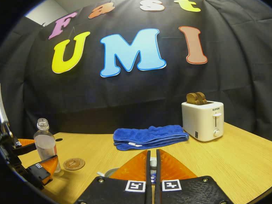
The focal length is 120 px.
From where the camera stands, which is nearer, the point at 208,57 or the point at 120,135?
the point at 120,135

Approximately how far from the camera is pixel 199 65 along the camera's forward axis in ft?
1.938

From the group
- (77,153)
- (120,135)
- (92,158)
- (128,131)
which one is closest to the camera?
(92,158)

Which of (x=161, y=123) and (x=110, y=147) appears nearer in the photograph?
(x=110, y=147)

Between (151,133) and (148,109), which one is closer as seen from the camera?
(151,133)

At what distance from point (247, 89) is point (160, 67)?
0.589 metres

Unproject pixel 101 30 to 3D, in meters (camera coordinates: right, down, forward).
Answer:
(-0.272, -0.573, 0.626)

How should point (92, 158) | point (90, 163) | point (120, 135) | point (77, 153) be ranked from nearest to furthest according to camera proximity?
1. point (90, 163)
2. point (92, 158)
3. point (77, 153)
4. point (120, 135)

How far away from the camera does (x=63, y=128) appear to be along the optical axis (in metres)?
0.695

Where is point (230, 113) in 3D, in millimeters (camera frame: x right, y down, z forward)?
(613, 87, 544)

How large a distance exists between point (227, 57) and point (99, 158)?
97.9 cm

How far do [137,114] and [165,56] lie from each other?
423mm

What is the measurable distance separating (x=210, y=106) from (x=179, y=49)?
0.454m

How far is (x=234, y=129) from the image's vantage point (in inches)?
15.28

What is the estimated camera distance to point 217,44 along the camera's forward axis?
55.2cm

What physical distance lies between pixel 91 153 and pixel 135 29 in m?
0.833

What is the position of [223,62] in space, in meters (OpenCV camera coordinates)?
(0.584, -0.312, 0.547)

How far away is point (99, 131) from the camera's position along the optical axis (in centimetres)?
67.8

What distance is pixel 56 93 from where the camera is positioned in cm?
65.9

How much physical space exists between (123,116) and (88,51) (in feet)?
1.765

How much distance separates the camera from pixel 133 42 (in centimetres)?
60.4

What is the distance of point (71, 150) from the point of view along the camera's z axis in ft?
1.441

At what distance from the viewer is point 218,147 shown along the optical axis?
0.292 metres
